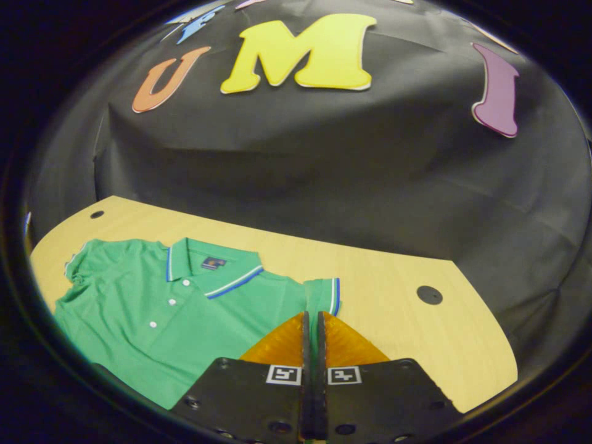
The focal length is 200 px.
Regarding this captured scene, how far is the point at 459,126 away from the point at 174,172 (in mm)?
705

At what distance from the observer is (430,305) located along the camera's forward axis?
9.50 inches

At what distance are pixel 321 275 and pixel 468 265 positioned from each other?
1.305ft

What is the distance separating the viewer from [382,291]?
0.278 metres

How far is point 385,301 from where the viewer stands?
10.05 inches

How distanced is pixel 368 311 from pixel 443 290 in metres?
0.180

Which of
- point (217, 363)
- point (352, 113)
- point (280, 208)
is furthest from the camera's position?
point (280, 208)

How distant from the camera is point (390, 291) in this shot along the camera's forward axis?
27.8 cm

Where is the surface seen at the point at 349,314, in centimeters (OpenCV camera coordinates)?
(6.9, 14.1, 23.0)

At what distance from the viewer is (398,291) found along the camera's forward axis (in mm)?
280

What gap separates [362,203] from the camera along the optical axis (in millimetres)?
394

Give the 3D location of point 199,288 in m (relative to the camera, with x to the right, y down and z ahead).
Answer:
(-0.133, 0.100, 0.231)

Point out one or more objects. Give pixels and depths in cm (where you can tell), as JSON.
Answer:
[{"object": "shirt", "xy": [166, 308], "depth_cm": 18.6}, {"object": "blue-trimmed sleeve", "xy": [322, 295]}]

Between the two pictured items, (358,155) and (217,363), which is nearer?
(217,363)

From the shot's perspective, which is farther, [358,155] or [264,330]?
[358,155]

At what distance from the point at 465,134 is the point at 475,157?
0.193 ft

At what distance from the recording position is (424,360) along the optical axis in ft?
0.468

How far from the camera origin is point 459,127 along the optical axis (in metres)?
0.244
